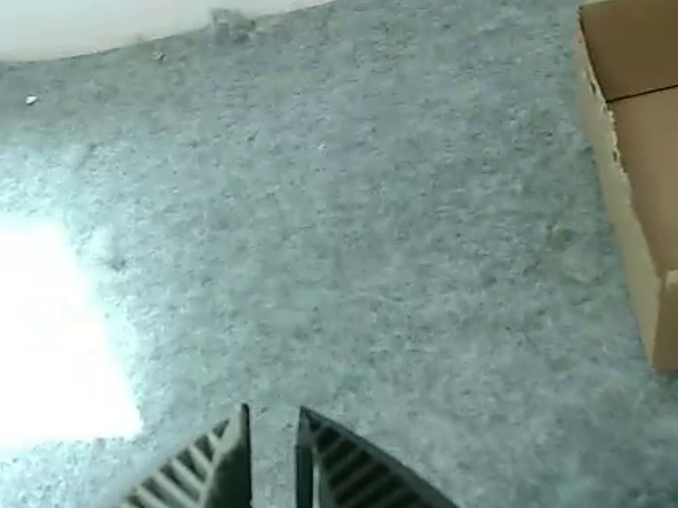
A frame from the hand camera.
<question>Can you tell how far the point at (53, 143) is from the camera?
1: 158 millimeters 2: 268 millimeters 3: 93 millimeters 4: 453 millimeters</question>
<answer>4</answer>
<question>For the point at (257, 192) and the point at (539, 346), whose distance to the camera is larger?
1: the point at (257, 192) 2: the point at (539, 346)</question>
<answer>1</answer>
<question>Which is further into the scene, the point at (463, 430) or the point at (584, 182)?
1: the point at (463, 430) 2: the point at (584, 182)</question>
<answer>2</answer>
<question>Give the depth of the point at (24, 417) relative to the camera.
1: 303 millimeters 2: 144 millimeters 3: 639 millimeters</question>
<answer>1</answer>
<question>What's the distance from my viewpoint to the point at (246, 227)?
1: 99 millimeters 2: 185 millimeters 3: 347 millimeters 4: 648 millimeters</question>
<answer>3</answer>
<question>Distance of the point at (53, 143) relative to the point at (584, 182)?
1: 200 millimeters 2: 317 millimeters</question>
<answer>2</answer>
